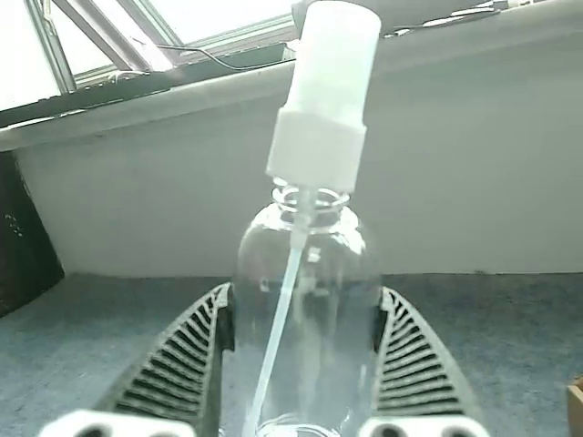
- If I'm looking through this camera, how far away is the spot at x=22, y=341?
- It's about 54.8 cm away.
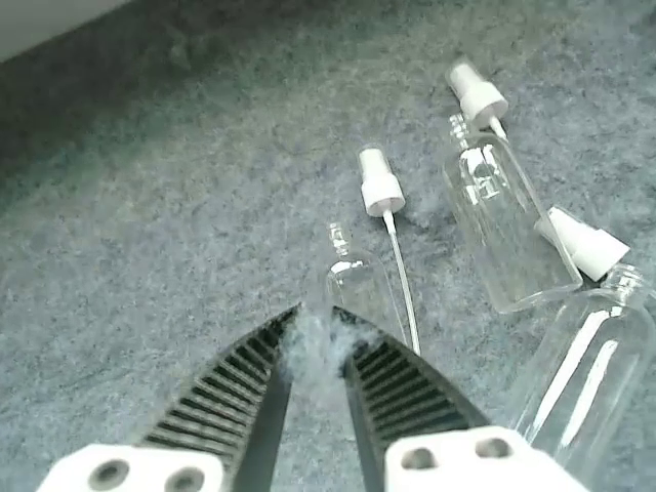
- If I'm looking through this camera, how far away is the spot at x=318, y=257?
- It's about 27.8 cm away.
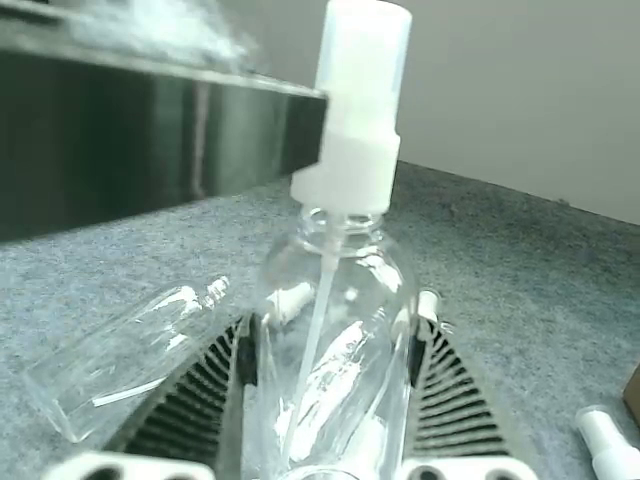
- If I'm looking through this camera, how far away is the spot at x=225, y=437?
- It's about 8.5 cm away.
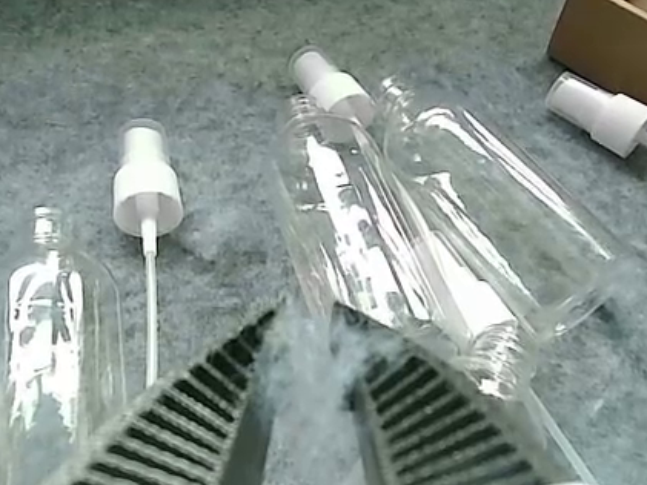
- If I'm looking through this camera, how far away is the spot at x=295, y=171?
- It's about 26.2 cm away.
